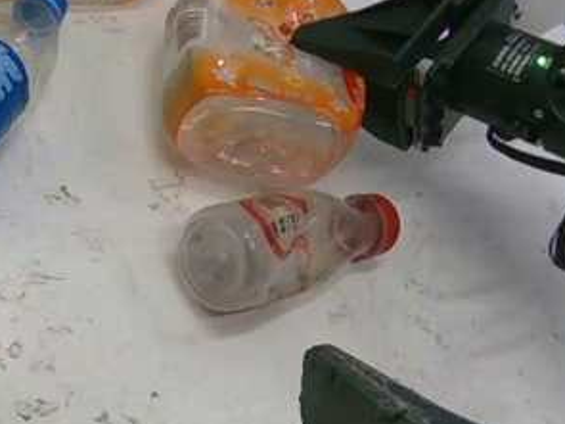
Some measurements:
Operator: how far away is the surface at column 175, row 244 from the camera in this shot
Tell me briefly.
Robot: Estimated at 49 centimeters.
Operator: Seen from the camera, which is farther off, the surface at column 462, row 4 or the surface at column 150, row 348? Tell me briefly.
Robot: It's the surface at column 462, row 4.
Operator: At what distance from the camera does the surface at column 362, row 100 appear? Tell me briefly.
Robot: Approximately 53 centimeters.
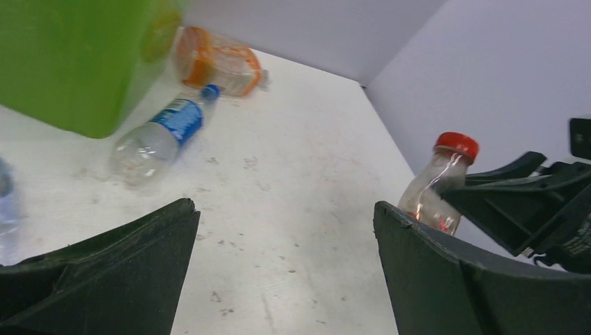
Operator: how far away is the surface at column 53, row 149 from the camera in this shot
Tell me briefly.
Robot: Estimated at 36 centimeters.
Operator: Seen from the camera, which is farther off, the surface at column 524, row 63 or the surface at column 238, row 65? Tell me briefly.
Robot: It's the surface at column 524, row 63.
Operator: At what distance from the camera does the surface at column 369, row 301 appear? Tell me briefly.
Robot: Approximately 49 centimeters.
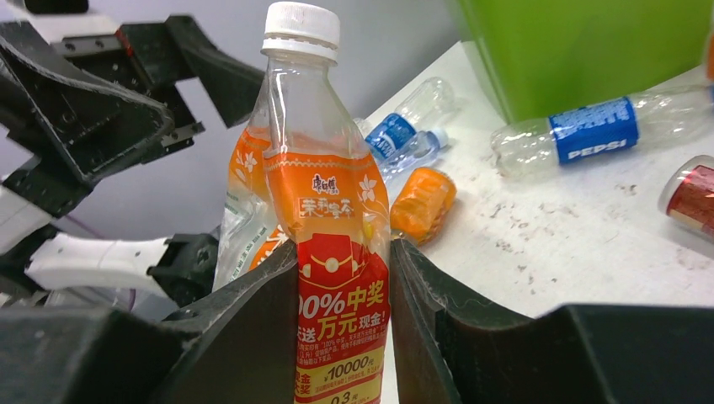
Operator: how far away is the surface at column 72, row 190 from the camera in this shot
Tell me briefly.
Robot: Estimated at 34 centimeters.
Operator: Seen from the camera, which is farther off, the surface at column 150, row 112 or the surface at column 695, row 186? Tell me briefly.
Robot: It's the surface at column 695, row 186.
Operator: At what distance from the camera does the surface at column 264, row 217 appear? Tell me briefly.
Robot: Approximately 15 centimeters.
